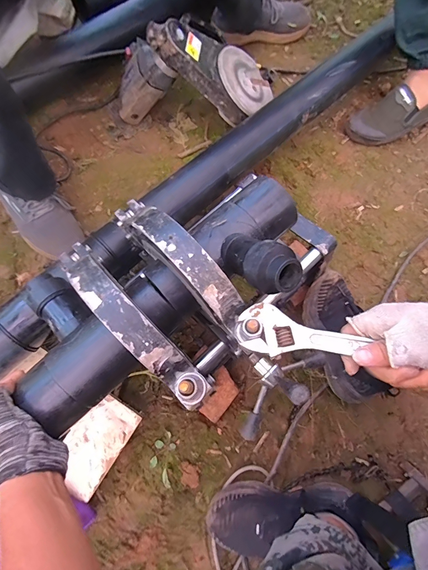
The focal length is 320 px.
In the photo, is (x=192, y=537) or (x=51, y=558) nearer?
(x=51, y=558)

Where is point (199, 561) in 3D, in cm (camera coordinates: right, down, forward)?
(-2.6, 50.0, 58.0)

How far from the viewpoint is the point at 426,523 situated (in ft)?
1.044

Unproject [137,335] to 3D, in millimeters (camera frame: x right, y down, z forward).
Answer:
(-80, 53, 336)

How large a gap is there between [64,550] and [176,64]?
75.9 cm

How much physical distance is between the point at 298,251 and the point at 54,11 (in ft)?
2.653

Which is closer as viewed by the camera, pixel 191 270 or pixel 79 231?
pixel 191 270

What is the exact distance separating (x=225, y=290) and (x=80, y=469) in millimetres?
452

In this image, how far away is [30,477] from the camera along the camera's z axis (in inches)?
12.69

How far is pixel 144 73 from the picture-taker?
0.678 m

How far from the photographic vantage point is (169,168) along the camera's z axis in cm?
75.7

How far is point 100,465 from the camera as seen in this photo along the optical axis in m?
0.576

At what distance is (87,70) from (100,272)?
73.1 cm

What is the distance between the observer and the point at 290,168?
79.8cm

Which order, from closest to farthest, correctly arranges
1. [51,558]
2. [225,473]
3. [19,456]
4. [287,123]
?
[51,558], [19,456], [225,473], [287,123]

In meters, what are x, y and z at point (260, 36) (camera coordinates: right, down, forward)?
(0.120, -0.650, 0.838)

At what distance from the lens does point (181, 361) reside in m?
0.366

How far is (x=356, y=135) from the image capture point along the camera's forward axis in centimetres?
81.7

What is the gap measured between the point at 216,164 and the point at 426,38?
58.1 cm

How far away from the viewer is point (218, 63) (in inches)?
26.66

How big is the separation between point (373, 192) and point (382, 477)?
65.2cm

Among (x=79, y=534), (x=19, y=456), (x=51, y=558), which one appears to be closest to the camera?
(x=51, y=558)

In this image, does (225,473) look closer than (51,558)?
No
